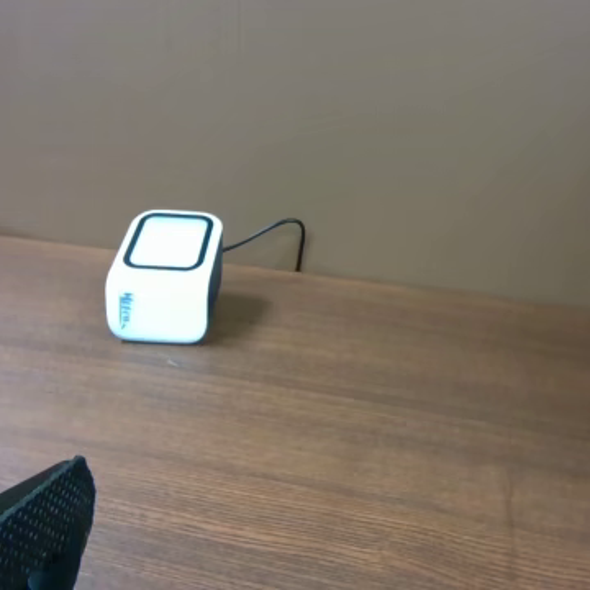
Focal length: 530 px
Find the left/right offset of the white barcode scanner relative to the tips of the gripper. Use cm. A rough figure will do. Use signs: + is right. -> -16
